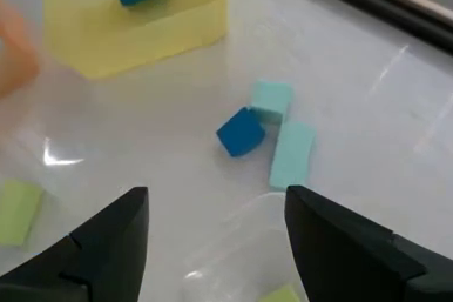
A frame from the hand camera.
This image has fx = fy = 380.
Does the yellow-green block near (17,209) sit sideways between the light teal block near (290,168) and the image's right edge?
no
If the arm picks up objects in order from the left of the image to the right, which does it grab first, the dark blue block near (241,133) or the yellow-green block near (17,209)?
the yellow-green block
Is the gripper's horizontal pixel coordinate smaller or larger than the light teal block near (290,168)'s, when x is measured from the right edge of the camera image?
larger
